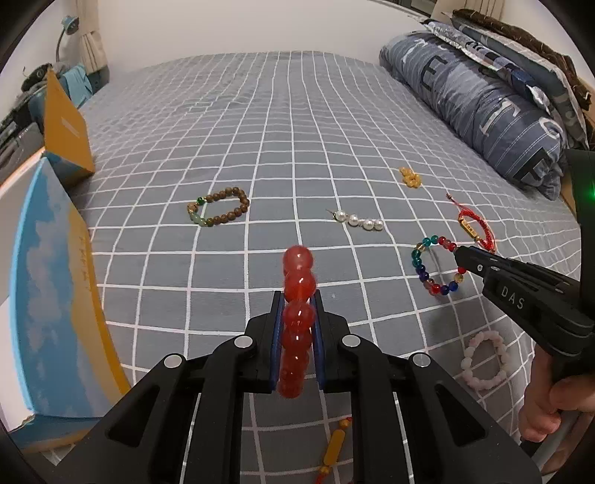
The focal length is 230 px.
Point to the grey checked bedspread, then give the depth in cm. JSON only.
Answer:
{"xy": [260, 149], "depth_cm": 32.2}

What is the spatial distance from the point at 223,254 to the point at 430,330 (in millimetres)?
200

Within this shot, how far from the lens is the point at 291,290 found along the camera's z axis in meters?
0.104

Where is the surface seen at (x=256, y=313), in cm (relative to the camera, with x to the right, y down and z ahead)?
(-3.1, 5.4, 17.1)

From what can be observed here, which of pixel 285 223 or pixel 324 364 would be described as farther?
pixel 285 223

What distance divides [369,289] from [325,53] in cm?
107.2

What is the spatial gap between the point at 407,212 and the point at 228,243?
0.209 meters

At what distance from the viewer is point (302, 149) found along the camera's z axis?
12.97 inches

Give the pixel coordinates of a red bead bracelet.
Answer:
(298, 287)

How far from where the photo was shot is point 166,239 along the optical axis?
0.663ft

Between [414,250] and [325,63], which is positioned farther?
[325,63]

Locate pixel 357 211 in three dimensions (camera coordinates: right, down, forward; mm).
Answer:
(68, -37, 247)

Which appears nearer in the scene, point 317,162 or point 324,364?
point 324,364

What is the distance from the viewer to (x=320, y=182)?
0.902ft

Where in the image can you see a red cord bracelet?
(474, 229)

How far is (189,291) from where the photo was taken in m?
0.174

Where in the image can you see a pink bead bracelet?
(483, 359)

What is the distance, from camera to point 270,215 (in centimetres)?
23.2

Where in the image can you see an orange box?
(65,125)

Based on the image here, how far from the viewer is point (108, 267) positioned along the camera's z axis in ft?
0.572

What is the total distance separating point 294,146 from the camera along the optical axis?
0.335 m

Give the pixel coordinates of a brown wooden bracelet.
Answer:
[219, 207]

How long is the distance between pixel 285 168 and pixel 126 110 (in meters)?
0.637
